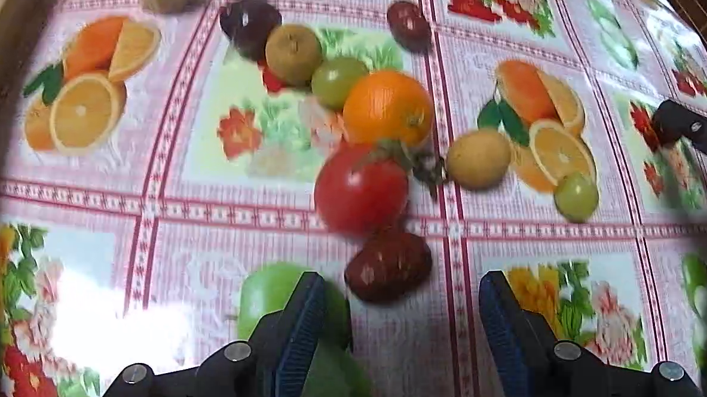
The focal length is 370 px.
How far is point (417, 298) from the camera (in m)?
0.134
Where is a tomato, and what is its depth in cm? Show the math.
Position in the image: (358, 190)
Edge pixels: (314, 189), (407, 189)
Apparent size = 407 - 314 = 93 px
Physical size: about 3.1 cm
Distance from the camera = focal length * physical size / apparent size = 370 * 3.1 / 93 = 12.3 cm
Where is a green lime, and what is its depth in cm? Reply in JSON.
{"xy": [577, 196], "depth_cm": 16.0}
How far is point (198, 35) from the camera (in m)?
0.154
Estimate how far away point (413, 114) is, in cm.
13.2
